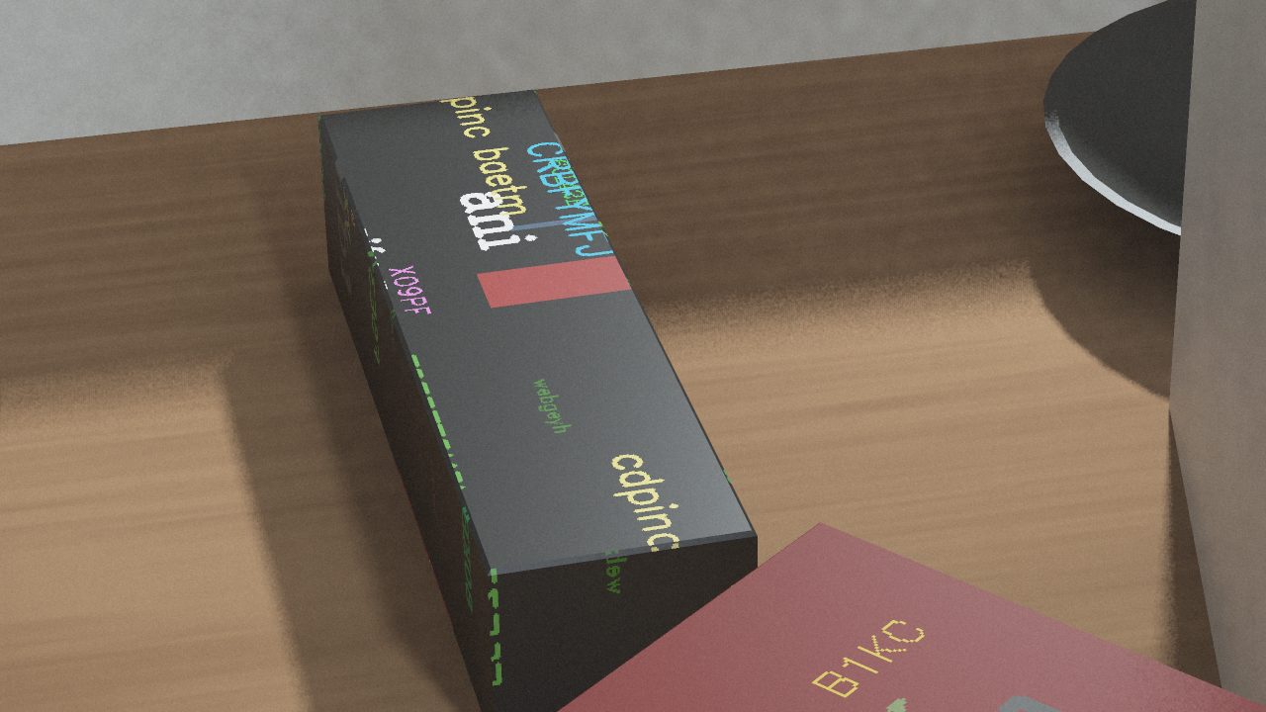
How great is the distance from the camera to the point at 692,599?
601 mm

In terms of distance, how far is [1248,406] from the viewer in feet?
1.926

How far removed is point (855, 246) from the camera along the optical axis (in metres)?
0.767

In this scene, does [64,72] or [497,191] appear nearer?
[497,191]

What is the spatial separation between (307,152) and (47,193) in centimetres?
6.0

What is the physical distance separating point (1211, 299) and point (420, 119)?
0.607 feet

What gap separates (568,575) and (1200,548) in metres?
0.132

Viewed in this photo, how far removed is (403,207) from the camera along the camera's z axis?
27.70 inches

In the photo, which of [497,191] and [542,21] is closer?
[497,191]

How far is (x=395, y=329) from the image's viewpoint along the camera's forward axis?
2.178 ft

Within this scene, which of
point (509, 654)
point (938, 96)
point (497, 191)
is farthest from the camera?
point (938, 96)

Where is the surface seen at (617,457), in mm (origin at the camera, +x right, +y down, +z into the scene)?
(-3, 18, 619)

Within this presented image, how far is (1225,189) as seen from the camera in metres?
0.617

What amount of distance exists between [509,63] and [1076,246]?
19.2 cm

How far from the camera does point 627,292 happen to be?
0.671m

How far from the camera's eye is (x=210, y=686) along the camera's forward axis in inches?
24.72

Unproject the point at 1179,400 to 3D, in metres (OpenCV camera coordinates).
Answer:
(0.108, 0.009, 0.688)

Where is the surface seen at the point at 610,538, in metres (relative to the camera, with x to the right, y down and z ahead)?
(-0.004, 0.031, 0.597)

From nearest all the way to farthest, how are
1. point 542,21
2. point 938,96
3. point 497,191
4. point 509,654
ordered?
1. point 509,654
2. point 497,191
3. point 938,96
4. point 542,21

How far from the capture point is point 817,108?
2.712 feet

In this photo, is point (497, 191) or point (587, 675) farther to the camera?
point (497, 191)

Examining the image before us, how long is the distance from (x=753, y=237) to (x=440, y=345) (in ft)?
0.440

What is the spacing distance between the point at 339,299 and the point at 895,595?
442 millimetres
